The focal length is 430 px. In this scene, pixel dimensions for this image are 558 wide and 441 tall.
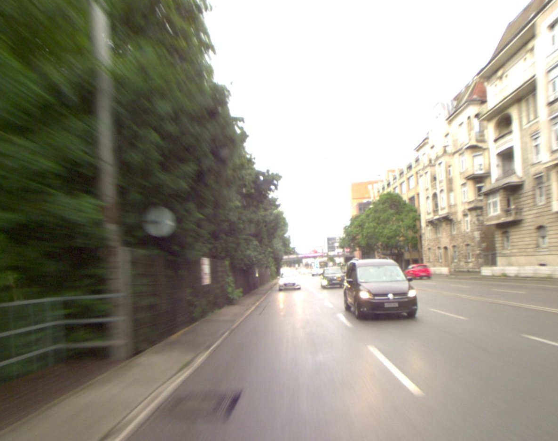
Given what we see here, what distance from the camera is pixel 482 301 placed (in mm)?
16556

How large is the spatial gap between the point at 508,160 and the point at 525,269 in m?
13.8

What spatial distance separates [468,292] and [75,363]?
18.4 meters

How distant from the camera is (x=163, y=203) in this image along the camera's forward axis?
8357 mm

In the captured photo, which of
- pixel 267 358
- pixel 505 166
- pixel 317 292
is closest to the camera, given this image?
pixel 267 358

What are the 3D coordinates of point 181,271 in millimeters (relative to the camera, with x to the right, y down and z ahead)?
(-2442, 1314, 10766)

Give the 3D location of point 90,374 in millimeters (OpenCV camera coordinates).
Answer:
(-3056, 2501, 6773)

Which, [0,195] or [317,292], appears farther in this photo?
[317,292]

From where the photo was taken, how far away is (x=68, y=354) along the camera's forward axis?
28.2ft

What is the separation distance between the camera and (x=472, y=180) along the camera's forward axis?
45.9 metres

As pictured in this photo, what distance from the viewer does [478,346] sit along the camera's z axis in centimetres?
800

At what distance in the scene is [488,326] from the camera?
10.3 m

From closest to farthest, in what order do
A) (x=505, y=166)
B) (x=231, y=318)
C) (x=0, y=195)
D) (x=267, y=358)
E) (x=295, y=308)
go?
(x=0, y=195), (x=267, y=358), (x=231, y=318), (x=295, y=308), (x=505, y=166)

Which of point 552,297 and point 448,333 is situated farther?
point 552,297

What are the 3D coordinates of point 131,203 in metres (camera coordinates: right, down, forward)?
(-2.96, -0.29, 8.85)

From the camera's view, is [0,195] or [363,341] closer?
[0,195]

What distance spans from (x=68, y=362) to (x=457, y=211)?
48.3 meters

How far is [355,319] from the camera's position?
13.1m

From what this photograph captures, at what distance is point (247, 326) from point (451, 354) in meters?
6.52

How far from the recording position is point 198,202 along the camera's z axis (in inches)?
363

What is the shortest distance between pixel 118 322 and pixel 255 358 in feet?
9.00

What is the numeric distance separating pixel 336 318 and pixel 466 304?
17.6ft

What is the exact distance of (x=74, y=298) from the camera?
806 centimetres
